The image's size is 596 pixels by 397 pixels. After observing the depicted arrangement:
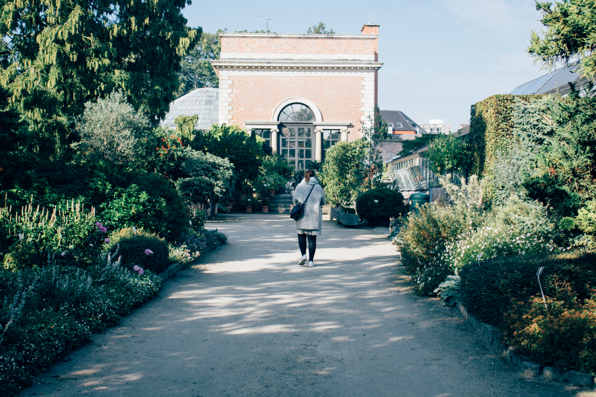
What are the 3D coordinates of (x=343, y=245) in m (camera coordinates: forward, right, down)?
(11.45, 1.13, 1.17)

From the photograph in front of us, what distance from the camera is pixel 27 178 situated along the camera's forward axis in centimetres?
791

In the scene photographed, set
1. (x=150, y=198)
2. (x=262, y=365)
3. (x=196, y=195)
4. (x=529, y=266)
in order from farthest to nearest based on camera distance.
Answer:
(x=196, y=195) → (x=150, y=198) → (x=529, y=266) → (x=262, y=365)

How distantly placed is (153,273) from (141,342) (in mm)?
2603

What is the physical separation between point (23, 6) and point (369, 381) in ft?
59.6

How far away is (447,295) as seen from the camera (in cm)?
592

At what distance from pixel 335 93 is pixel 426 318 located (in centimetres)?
2389

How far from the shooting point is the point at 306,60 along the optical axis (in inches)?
1086

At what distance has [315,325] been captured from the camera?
16.6ft

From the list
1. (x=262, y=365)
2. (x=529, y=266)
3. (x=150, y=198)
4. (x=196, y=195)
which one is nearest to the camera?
(x=262, y=365)

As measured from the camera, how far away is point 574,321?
3.67 meters

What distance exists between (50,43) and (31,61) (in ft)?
4.33

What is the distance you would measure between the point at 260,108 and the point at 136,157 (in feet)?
45.2

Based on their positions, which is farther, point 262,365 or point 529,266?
point 529,266

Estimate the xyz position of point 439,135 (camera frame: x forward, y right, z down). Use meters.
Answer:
(13.48, 4.17, -1.85)

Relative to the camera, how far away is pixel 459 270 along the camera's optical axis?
6.21m

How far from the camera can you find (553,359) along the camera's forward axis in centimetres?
364

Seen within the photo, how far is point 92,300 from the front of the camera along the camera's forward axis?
496 cm

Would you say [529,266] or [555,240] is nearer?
[529,266]

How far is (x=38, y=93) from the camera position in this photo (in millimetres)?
15836

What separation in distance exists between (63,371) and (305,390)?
1.98 meters

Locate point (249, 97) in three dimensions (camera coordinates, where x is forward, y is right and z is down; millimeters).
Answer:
(27844, -2938, -6163)
